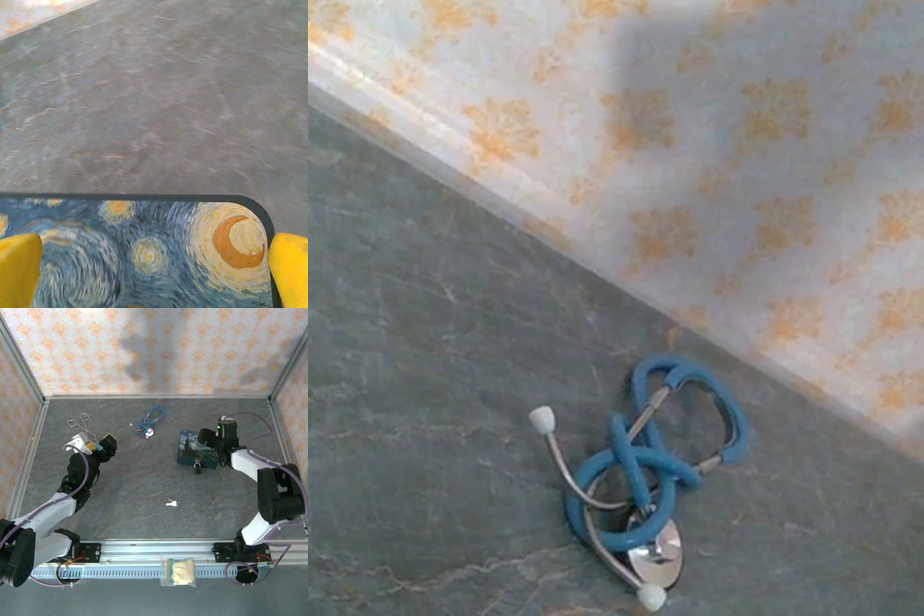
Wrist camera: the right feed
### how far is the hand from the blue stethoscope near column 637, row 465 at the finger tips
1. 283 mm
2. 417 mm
1

